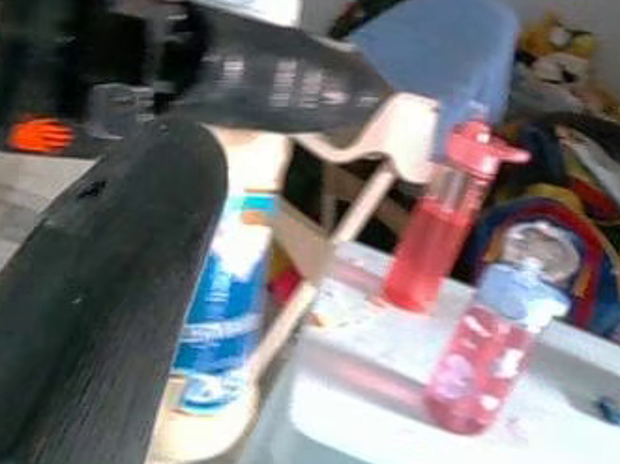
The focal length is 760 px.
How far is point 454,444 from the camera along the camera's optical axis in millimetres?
783

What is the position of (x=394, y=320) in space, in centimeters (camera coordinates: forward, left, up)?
(97.4, -10.8, -11.1)

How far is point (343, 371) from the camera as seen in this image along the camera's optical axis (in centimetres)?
83.5

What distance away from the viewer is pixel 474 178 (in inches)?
37.97

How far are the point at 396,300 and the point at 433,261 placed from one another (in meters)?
0.073

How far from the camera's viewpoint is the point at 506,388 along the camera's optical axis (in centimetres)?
78.4

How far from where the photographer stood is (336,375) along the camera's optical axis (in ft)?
2.696

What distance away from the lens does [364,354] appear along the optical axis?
87.9 centimetres

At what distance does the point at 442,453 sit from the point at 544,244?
0.245m

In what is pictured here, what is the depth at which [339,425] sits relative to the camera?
74.9 centimetres

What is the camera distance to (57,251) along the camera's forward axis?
73mm

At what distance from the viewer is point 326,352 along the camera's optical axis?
0.857 meters

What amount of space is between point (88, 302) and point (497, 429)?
82.5cm

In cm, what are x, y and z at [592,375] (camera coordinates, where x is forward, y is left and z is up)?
(102.3, -38.6, -19.5)

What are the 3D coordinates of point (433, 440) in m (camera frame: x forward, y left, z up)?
(0.777, -0.126, -0.209)
